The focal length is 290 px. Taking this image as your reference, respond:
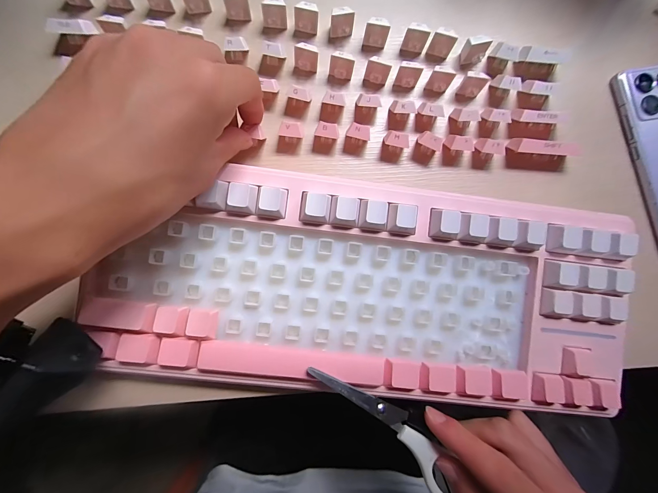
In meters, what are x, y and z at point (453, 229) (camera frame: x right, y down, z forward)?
(0.078, -0.011, 0.182)

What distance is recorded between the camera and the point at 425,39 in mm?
222

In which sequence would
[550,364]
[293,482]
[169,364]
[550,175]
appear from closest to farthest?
[169,364] < [550,364] < [550,175] < [293,482]

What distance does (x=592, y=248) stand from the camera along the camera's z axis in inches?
7.21

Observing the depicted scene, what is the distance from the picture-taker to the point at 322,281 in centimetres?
19.2

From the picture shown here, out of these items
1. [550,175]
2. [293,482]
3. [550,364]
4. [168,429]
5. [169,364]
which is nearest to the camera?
[169,364]

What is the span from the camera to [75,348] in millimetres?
153

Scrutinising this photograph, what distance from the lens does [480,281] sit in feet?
0.652

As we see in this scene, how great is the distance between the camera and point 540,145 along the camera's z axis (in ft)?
0.701

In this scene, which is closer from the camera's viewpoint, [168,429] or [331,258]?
[331,258]

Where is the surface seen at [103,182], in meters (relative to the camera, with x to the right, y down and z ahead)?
(-0.086, -0.024, 0.110)

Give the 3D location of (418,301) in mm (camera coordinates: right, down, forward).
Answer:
(61, 37, 196)

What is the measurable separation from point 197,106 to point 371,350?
169 millimetres

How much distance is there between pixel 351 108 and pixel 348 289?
140 millimetres

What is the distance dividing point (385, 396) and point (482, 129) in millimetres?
212

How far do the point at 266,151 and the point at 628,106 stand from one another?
288mm

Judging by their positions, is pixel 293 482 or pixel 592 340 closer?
pixel 592 340

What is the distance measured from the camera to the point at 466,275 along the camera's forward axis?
0.198 meters

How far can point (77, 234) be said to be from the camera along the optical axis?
109mm

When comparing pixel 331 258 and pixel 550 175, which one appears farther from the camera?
pixel 550 175

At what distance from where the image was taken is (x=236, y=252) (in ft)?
0.622

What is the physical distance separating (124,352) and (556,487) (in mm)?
257

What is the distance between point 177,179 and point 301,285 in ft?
0.317
